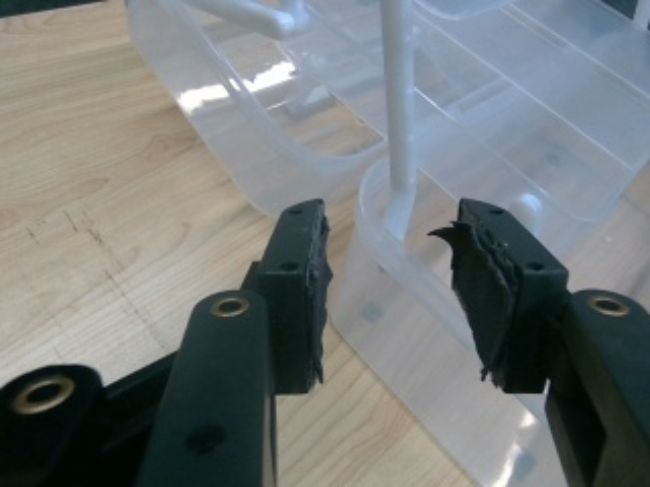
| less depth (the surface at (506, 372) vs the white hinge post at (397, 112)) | The surface at (506, 372) |
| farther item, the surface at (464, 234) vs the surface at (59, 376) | The surface at (464, 234) |
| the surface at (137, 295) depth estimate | 254 mm |
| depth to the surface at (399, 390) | 247 mm |
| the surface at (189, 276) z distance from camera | 266 mm |
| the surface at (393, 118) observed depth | 161 mm |
